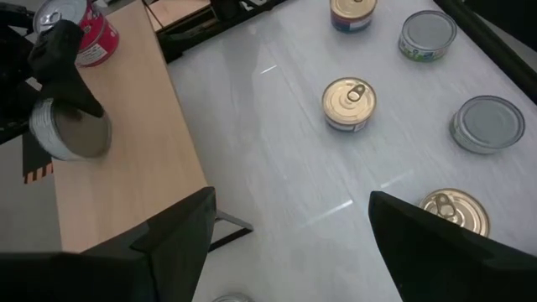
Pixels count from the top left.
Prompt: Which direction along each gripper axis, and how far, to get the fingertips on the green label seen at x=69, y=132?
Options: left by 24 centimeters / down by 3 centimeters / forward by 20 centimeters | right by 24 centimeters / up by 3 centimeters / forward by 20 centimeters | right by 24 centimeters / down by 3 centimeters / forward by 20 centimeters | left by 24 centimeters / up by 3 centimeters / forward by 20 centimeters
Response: left by 24 centimeters / down by 3 centimeters / forward by 20 centimeters

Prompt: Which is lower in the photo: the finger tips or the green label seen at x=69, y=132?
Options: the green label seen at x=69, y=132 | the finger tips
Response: the finger tips

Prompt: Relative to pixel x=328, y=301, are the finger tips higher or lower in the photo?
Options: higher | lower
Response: higher

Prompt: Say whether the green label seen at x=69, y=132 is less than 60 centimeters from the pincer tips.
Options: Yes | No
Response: Yes

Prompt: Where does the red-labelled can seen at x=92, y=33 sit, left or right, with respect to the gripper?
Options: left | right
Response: left

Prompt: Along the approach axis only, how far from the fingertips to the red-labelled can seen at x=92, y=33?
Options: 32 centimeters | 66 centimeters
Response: 32 centimeters

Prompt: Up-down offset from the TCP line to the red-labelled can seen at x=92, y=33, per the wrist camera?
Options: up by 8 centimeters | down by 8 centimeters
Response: up by 8 centimeters

